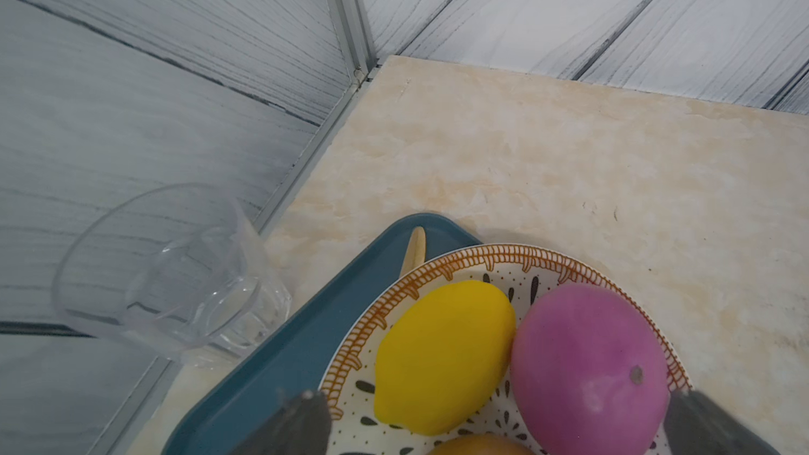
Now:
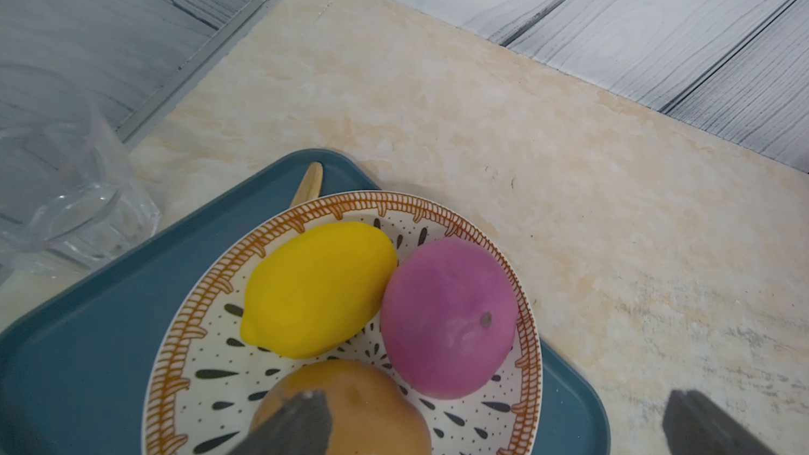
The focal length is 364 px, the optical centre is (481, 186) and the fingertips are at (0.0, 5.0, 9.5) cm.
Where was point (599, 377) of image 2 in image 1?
[777, 435]
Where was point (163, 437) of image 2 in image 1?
out of view
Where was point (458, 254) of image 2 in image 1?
[587, 301]
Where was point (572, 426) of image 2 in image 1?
out of view
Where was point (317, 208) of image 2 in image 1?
[428, 271]
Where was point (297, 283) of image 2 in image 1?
[423, 353]
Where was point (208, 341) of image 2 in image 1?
[345, 422]
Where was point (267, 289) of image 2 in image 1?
[395, 362]
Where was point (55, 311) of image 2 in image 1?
[215, 401]
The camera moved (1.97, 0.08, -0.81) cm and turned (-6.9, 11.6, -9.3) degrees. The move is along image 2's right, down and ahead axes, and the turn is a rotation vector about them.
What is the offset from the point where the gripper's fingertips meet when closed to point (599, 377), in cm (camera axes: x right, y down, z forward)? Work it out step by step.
Same point in image 1: (777, 435)
Lens distortion: small, but non-square pixels can throw off triangulation
Depth ≈ 27.4 cm
Right of the camera ≈ 8.9 cm
Down from the camera ≈ 13.5 cm
From the fingertips = (right, down, depth) - fingertips = (8.9, 13.5, 27.4) - (0.0, 5.0, 9.5) = (8.9, 8.5, 17.9) cm
Is that point where the fingertips would close? no
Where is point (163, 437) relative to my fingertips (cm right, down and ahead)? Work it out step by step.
Same point in image 1: out of view, so can't triangulate
Depth ≈ 16.9 cm
Right of the camera ≈ -14.9 cm
Down from the camera ≈ 10.9 cm
From the fingertips = (right, down, depth) - fingertips = (-14.9, 10.9, 16.9) - (0.0, 5.0, 9.5) = (-14.9, 5.9, 7.4) cm
Is that point where the fingertips would close? no
